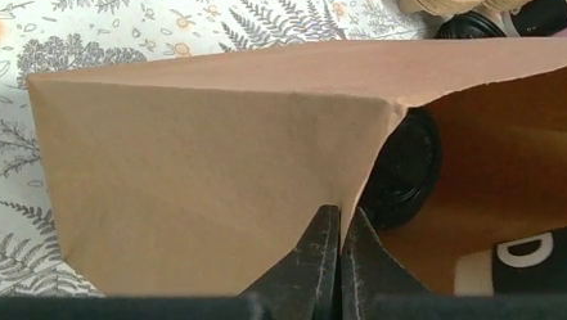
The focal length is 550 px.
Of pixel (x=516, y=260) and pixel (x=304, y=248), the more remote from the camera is pixel (x=516, y=260).
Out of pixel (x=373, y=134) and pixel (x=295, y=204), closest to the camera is pixel (x=373, y=134).
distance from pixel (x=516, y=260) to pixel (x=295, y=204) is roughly 0.076 m
